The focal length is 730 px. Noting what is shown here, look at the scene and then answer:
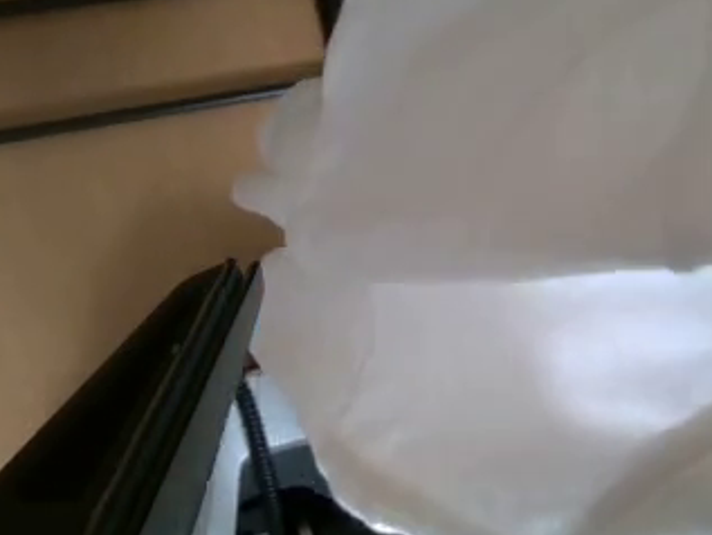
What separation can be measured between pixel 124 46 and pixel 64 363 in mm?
459

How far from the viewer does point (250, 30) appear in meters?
1.15

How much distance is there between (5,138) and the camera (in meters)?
1.10

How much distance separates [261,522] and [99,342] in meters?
0.38

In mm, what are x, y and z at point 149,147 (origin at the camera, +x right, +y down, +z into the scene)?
(-292, -173, 1129)

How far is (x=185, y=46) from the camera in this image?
1.13 metres

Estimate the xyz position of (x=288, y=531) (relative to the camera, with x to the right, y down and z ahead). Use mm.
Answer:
(-82, 329, 918)

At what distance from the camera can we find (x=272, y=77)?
1.15 metres

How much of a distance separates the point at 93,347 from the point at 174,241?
18.9cm

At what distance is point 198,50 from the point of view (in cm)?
113.7

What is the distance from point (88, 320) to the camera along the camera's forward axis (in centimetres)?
111.4

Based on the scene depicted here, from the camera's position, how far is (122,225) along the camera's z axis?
1.12m

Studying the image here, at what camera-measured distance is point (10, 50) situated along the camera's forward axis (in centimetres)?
110.2

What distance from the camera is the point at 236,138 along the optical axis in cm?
114.4

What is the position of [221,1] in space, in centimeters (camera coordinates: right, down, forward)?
(-19.1, -38.9, 113.9)
